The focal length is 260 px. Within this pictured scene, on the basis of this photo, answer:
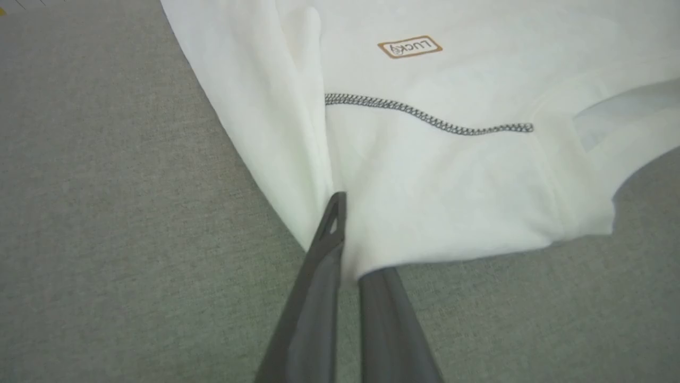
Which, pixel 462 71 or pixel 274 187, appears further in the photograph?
pixel 462 71

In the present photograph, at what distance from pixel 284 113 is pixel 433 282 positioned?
118mm

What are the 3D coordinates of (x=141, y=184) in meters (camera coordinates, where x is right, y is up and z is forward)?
(-0.114, -0.002, 0.149)

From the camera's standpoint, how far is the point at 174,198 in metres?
0.15

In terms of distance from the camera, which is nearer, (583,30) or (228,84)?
(228,84)

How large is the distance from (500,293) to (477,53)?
155mm

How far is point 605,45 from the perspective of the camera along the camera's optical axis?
182mm

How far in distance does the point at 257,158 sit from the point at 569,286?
0.591 ft

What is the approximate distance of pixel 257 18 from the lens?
17.0 cm

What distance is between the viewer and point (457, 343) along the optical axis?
0.12 m

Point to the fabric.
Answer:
[425,176]

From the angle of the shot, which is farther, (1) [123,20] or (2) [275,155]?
(1) [123,20]

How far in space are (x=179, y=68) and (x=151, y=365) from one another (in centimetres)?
18.6

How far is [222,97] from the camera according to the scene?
0.17 metres

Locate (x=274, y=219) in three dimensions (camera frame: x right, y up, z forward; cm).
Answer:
(-3.5, -2.1, 14.3)

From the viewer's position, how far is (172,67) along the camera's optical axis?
188 mm

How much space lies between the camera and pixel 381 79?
0.538 feet

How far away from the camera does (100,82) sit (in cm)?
18.3
